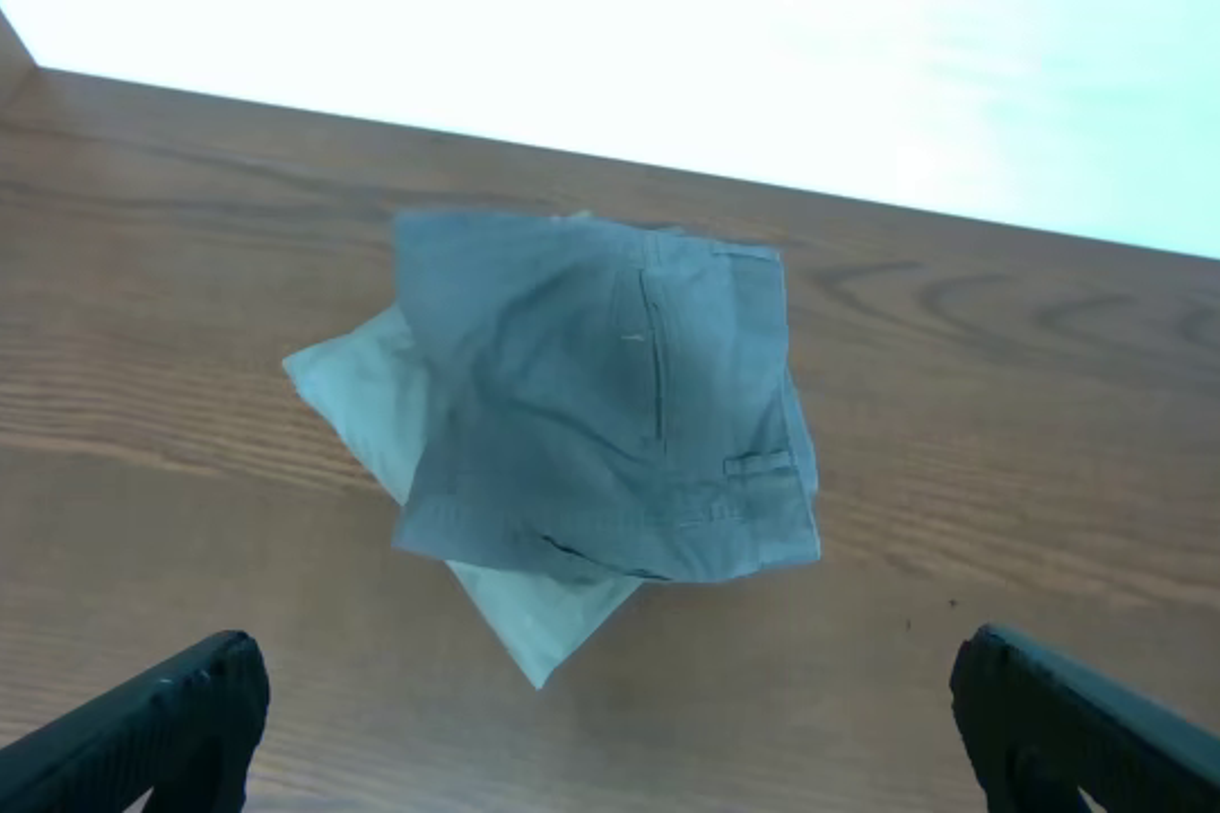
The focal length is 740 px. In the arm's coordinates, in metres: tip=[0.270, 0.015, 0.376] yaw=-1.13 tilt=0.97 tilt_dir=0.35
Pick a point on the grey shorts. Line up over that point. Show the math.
Grey shorts: at (615, 461)
Where the gripper would land: (526, 778)
Error right in the image ≈ 0.039 m
Error up in the image ≈ 0.164 m
Image right, in the arm's axes = (cos(yaw), sin(yaw)) = (cos(-1.13), sin(-1.13)) = (0.427, -0.904)
Image up, in the arm's axes = (-sin(yaw), cos(yaw)) = (0.904, 0.427)
Move = error right × image right + error up × image up = 0.039 × (0.427, -0.904) + 0.164 × (0.904, 0.427) = (0.165, 0.035) m
Goal = tip + move = (0.270, 0.015) + (0.165, 0.035) = (0.435, 0.050) m
Distance to move = √(0.165² + 0.035²) = 0.169 m
Lined up before moving (within 0.02 m)? 0.169 ≥ 0.02, so no
